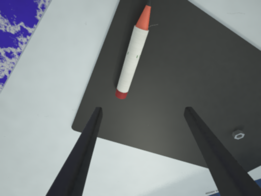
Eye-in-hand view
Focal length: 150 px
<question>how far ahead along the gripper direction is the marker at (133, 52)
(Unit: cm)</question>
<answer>Only counting the approach direction, the marker at (133, 52) is forward of the fingertip plane by 6.2cm.</answer>
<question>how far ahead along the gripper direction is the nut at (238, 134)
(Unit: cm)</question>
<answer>Only counting the approach direction, the nut at (238, 134) is forward of the fingertip plane by 9.5cm.</answer>
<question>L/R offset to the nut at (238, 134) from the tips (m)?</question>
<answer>Measured left/right from the fingertips, the nut at (238, 134) sits 0.188m to the right.</answer>
